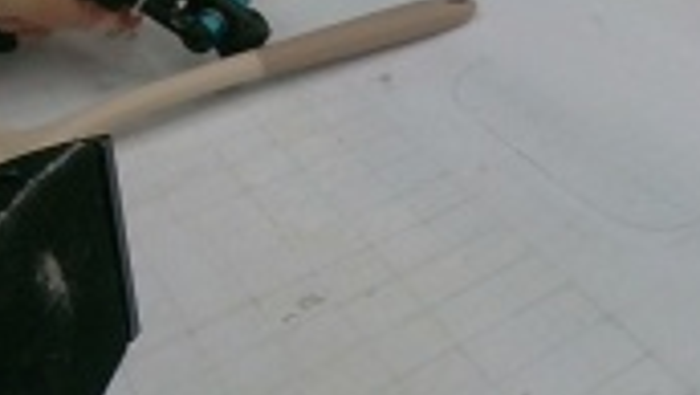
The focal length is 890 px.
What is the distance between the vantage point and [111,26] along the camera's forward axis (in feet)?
1.36

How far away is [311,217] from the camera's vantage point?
348 mm

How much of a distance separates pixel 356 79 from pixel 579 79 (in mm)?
107

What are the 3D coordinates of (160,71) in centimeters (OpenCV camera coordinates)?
(-9.3, -6.4, 45.2)

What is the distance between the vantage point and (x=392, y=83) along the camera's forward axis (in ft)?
1.37

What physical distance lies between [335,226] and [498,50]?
0.15m

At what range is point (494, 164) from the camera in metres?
0.36

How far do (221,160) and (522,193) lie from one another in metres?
0.13

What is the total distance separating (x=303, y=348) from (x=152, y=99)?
16.0cm

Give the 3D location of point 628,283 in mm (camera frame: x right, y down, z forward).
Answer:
(97, 30, 300)

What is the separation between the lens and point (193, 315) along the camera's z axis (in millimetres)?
316

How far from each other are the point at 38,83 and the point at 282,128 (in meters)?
0.14

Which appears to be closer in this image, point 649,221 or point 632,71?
point 649,221

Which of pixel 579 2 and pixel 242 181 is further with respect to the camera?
pixel 579 2

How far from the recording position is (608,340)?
0.28 meters

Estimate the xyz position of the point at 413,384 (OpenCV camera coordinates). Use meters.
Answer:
(0.020, 0.058, 0.279)

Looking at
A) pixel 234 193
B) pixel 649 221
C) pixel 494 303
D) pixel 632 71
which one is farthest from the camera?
pixel 632 71

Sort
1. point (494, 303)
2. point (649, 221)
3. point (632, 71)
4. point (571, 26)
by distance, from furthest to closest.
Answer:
point (571, 26), point (632, 71), point (649, 221), point (494, 303)

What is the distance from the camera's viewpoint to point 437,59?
0.43 meters

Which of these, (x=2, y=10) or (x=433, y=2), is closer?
(x=2, y=10)

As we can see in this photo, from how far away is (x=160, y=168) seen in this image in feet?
1.27

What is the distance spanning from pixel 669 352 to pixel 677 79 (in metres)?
0.17

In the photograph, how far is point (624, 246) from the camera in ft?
1.03
